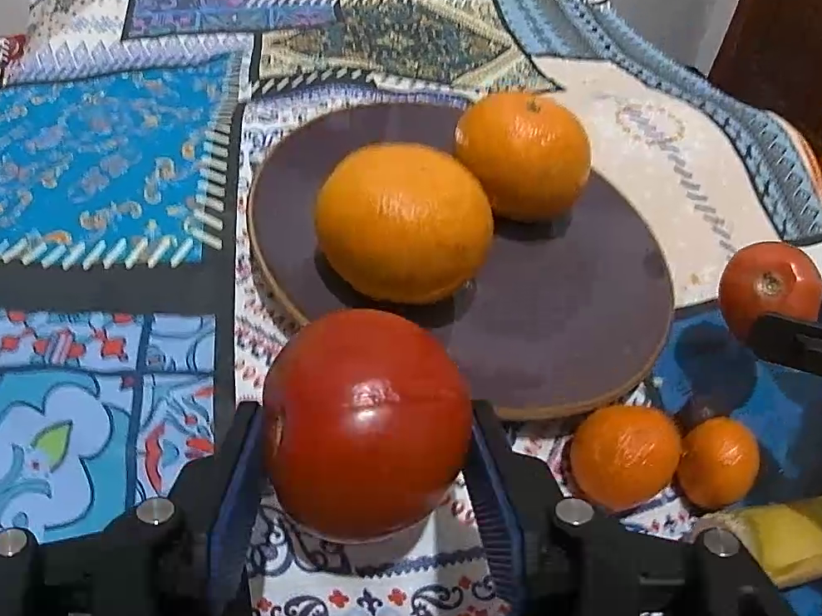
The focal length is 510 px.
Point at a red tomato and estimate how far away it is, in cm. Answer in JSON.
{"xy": [367, 406], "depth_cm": 9.1}
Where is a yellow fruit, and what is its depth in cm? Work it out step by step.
Location: (405, 226)
Edge pixels: (315, 223), (493, 223)
Span in pixels = 493 − 315 = 178 px
True span ≈ 6.3 cm
Depth = focal length × true span / span in pixels = 510 × 6.3 / 178 = 18.1 cm
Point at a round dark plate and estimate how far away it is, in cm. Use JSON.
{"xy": [562, 323], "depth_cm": 20.1}
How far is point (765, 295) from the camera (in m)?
0.152
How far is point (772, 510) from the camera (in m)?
0.128
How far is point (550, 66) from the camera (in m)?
0.406
